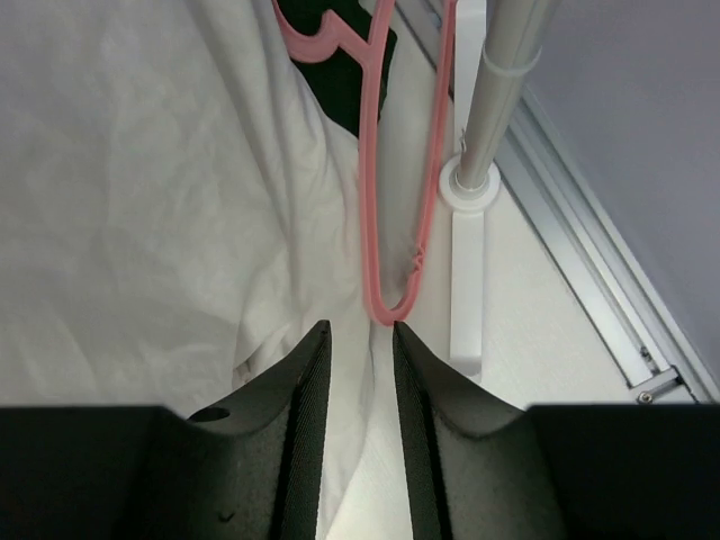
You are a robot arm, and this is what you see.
| point <506, 351> camera distance | 41.8cm. |
| distance from camera to point <646, 330> | 42.3cm. |
| distance from camera to point <371, 241> | 36.8cm. |
| point-to-point distance point <506, 351>–point <646, 330> | 13.9cm. |
